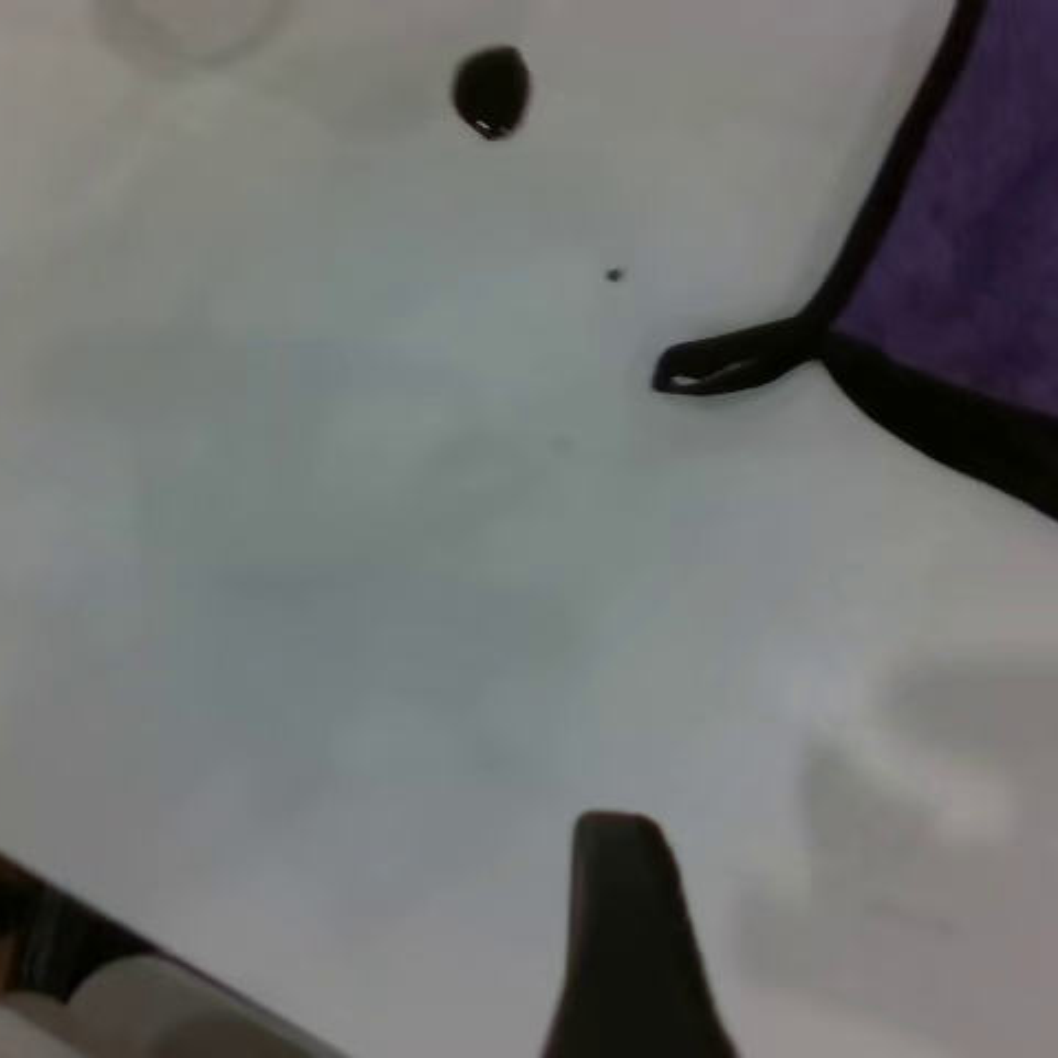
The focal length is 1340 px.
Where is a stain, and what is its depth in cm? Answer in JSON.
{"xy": [492, 91], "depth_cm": 43.8}
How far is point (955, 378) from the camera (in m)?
0.36
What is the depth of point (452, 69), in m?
0.44
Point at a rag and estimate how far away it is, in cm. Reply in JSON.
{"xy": [1006, 245], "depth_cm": 36.5}
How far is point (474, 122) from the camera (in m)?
0.44
